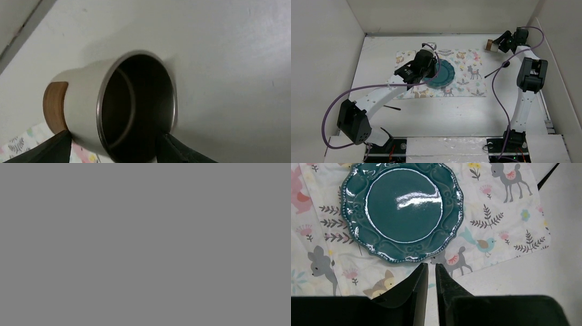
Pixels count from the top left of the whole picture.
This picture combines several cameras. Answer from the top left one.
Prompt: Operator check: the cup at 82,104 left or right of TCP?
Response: left

